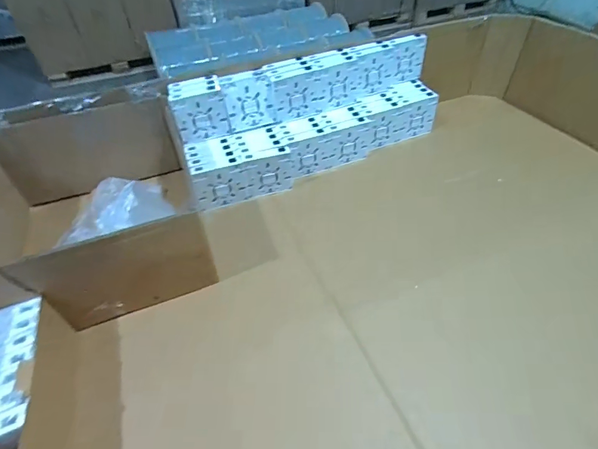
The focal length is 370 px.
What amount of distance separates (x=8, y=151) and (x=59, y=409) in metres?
0.455

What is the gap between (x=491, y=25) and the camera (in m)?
0.797

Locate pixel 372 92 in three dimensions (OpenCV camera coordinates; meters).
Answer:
(0.153, -0.273, 0.760)

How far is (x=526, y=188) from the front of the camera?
62.7cm

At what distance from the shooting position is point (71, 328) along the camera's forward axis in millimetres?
479

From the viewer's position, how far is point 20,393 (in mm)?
352

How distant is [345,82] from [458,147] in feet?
0.879

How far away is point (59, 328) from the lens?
448 millimetres

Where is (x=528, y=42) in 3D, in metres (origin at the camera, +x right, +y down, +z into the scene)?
(0.497, -0.395, 0.795)

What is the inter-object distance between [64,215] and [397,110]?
0.690 meters

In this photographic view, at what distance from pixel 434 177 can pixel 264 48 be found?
2.205 m

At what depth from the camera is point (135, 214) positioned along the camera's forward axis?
1.804 feet

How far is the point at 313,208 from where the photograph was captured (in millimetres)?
657

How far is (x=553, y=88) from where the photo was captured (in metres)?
0.785

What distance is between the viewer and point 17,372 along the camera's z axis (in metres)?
0.367

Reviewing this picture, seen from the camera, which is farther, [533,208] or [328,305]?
[533,208]

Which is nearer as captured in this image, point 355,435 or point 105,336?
point 355,435

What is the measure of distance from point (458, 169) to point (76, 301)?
676 mm

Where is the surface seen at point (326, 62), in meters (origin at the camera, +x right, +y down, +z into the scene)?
(0.051, -0.301, 0.680)

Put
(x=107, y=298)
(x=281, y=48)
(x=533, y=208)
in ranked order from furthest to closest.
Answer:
(x=281, y=48) → (x=533, y=208) → (x=107, y=298)

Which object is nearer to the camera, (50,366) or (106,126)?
(50,366)

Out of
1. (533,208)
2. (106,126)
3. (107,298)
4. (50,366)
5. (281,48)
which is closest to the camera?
(50,366)

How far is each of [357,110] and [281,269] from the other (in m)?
0.359
